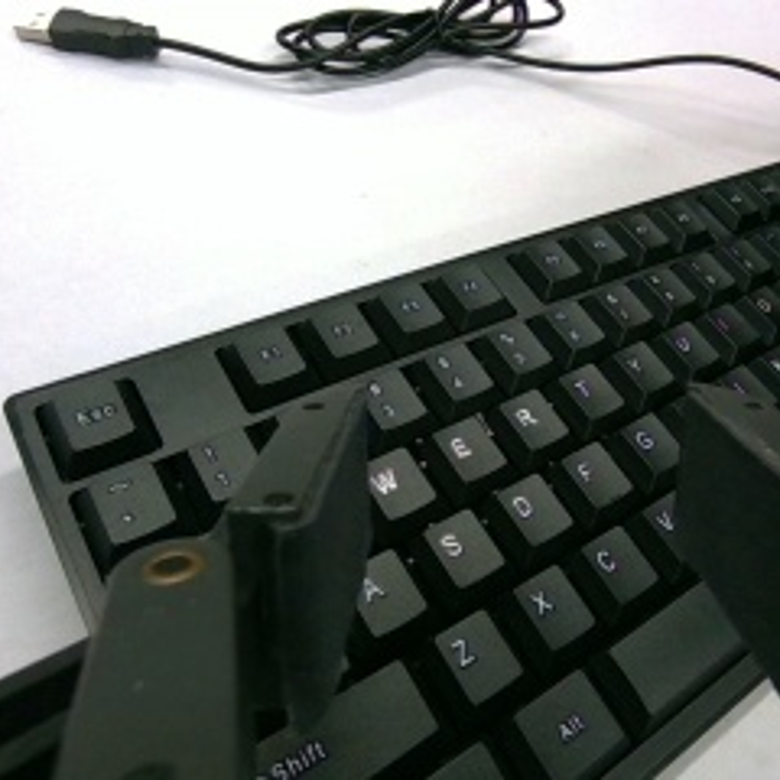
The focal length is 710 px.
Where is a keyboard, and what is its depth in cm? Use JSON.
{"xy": [550, 661], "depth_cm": 13.5}
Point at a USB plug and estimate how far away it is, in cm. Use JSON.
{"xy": [95, 40], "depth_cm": 24.5}
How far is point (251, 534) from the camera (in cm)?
6.9
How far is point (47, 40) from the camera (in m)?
0.245
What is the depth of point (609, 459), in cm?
16.5
